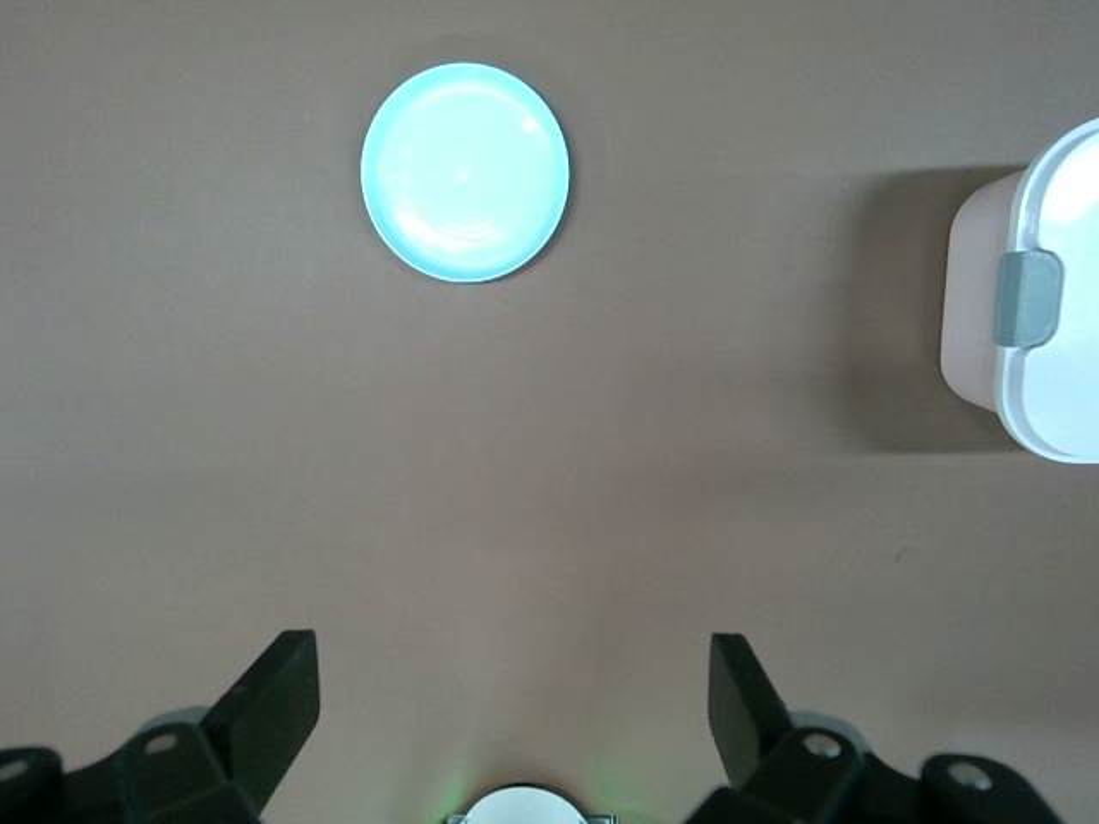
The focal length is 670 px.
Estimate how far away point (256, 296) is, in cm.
63.1
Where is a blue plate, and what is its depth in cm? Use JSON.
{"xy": [464, 150], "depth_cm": 59.1}
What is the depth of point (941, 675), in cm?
67.3
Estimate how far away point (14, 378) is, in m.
0.656
